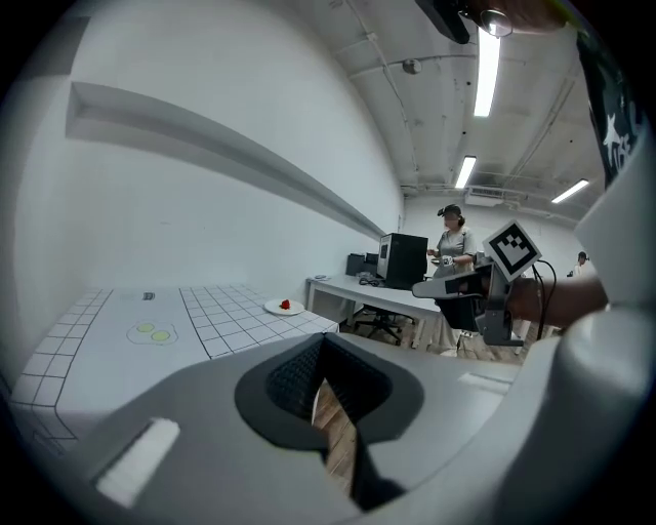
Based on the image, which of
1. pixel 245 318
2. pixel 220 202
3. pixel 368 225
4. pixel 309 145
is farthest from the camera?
pixel 368 225

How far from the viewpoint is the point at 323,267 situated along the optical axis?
4.806ft

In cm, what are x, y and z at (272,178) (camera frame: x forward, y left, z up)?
(86.9, 33.6, 51.2)

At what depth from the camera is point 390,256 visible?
49.79 inches

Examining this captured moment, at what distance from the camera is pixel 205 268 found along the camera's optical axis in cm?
64.1

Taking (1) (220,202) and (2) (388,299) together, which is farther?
(2) (388,299)

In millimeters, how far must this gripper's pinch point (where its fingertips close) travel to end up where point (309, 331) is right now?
362

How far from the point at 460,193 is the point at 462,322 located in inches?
195.49

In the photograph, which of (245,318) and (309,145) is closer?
(245,318)

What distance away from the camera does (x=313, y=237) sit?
127.7cm

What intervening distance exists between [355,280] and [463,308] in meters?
1.324

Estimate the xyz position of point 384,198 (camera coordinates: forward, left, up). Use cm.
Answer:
(240.6, -98.7, 105.4)

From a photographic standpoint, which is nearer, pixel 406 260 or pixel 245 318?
pixel 245 318

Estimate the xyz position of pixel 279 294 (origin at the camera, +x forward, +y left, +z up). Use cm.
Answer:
(106.5, 33.5, -24.3)

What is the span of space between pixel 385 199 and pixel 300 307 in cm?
252.1

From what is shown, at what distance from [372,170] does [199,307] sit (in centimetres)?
218.7

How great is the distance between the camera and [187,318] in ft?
1.145

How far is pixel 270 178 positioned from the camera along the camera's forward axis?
85.7 centimetres

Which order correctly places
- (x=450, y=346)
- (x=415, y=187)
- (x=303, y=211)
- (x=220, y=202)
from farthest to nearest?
(x=415, y=187) → (x=450, y=346) → (x=303, y=211) → (x=220, y=202)

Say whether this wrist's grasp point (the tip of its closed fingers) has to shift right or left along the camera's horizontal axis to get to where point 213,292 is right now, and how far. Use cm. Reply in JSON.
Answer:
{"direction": "left", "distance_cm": 50.9}

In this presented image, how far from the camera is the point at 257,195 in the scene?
813 mm

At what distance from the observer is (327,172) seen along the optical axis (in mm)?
1064

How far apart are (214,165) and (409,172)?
149.63 inches

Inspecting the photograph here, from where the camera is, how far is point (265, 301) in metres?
0.615

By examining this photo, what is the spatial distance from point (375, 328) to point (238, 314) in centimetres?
177.1

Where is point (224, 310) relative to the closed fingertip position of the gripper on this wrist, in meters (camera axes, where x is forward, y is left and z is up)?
(0.354, 0.356, -0.117)

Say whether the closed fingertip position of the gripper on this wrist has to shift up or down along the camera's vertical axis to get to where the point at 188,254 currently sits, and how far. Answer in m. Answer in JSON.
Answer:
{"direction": "up", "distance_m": 0.081}
